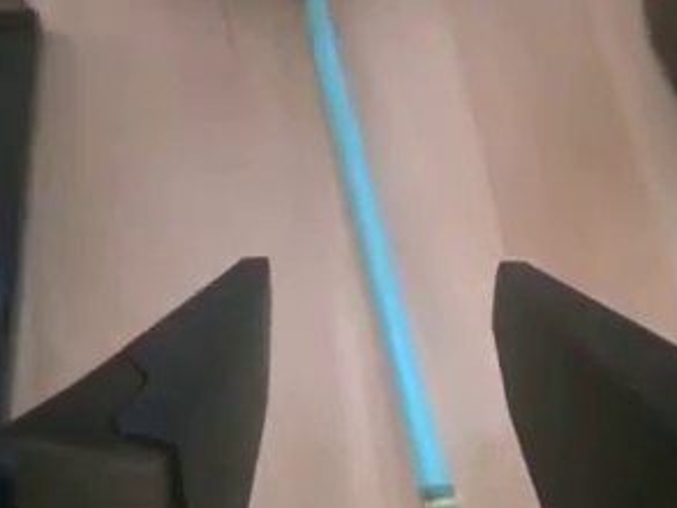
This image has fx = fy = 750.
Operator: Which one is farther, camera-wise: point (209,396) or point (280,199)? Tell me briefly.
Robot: Point (280,199) is the more distant one.
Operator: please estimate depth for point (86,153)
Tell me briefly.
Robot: Around 223 mm.
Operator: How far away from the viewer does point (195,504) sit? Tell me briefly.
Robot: It's 70 mm away.
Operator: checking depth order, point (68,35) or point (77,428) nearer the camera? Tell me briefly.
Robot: Closer: point (77,428)
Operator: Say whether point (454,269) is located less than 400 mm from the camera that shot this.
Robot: Yes.
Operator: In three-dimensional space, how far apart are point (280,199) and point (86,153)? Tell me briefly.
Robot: About 61 mm.
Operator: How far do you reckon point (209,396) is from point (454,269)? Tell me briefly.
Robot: Around 152 mm.
